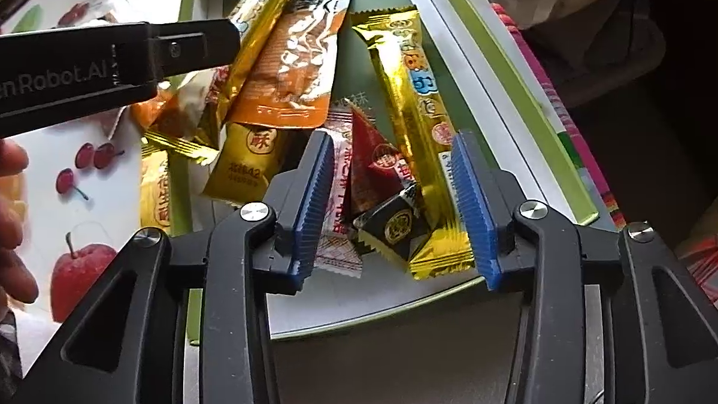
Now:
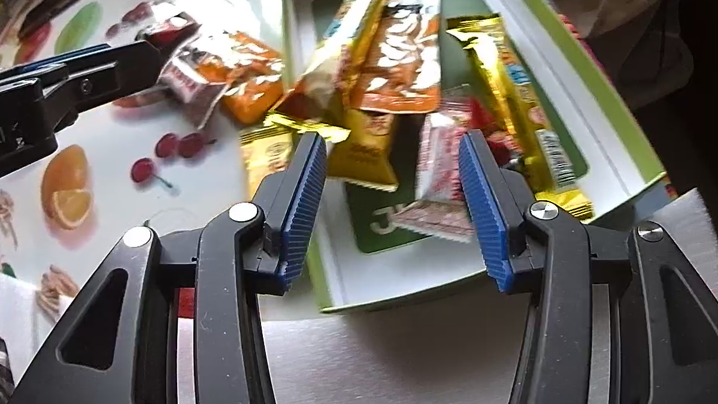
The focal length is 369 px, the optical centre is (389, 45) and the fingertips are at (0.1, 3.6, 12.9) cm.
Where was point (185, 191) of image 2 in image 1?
[98, 204]
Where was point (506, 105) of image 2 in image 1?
[404, 120]
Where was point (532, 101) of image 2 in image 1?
[438, 115]
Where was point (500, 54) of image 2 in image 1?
[404, 57]
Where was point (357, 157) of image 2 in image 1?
[237, 178]
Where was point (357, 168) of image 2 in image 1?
[237, 190]
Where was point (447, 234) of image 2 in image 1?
[334, 267]
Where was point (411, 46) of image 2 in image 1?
[307, 47]
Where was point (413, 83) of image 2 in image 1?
[304, 92]
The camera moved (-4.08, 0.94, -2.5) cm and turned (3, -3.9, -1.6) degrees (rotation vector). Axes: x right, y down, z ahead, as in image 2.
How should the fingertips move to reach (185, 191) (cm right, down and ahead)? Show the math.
Match in image 1: (98, 204)
Lens distortion: too large to triangulate
Depth by eye ~ 17.9 cm
Right of the camera ~ -11.9 cm
Down from the camera ~ 8.5 cm
From the fingertips = (right, down, depth) - fingertips = (-11.9, 8.5, 17.9) - (0.1, 3.6, 12.9) = (-12.0, 4.9, 5.0) cm
Between the fingers? no
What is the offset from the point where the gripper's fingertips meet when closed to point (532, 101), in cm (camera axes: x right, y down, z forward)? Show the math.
Match in image 1: (438, 115)
Lens distortion: too large to triangulate
Depth by eye ~ 16.7 cm
Right of the camera ~ 6.9 cm
Down from the camera ~ 2.7 cm
From the fingertips = (right, down, depth) - fingertips = (6.9, 2.7, 16.7) - (0.1, 3.6, 12.9) = (6.8, -0.9, 3.8) cm
Between the fingers? no
